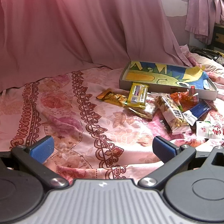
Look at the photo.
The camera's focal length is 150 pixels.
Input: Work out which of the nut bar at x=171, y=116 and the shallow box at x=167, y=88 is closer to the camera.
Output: the nut bar
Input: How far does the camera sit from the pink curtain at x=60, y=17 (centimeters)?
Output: approximately 62.4 centimeters
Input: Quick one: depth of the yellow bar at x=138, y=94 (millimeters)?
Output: approximately 447 millimeters
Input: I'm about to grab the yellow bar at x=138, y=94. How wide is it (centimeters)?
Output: approximately 5.3 centimeters
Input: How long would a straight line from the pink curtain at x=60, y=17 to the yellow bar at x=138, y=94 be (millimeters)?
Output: approximately 506 millimeters
